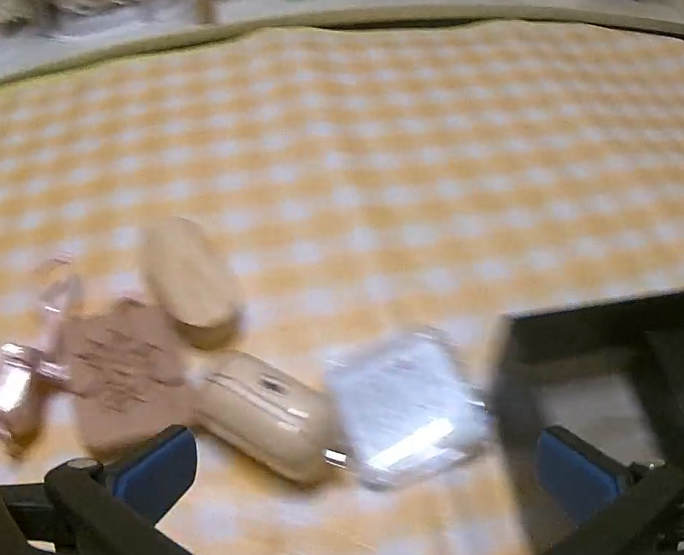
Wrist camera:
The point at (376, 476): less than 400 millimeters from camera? Yes.
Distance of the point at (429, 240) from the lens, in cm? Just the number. 36.2
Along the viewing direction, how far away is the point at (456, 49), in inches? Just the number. 20.9
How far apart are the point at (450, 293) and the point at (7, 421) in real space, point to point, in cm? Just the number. 26.6
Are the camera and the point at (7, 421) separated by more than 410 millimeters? No.
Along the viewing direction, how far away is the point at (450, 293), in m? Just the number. 0.332
